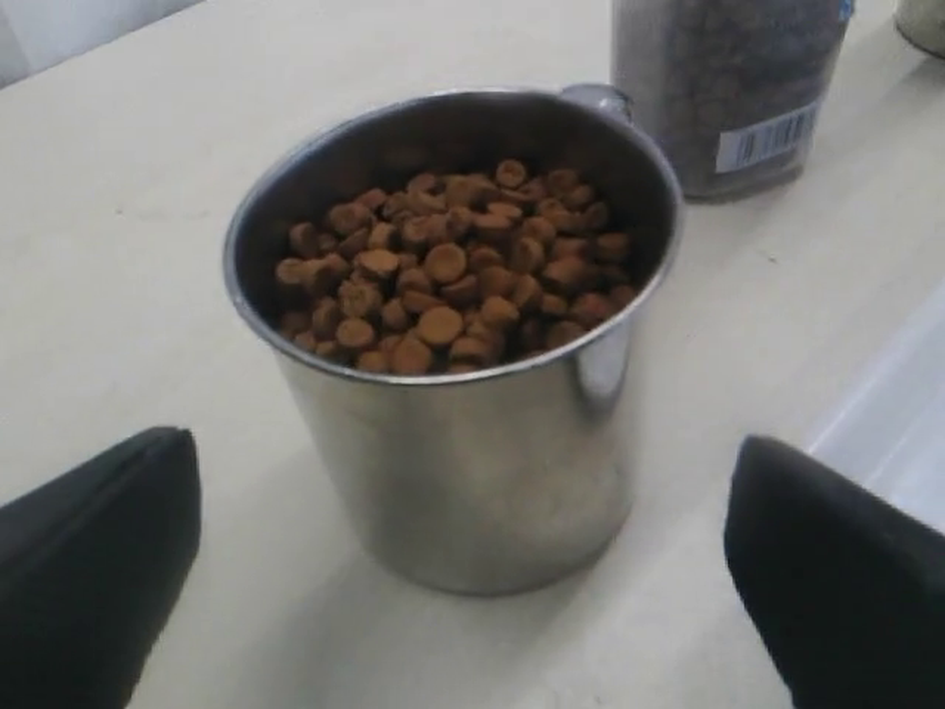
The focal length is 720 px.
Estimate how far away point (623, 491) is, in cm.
16.0
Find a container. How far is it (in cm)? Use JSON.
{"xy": [483, 483], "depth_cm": 12.8}
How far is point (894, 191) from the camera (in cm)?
24.1
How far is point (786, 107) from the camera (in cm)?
22.1
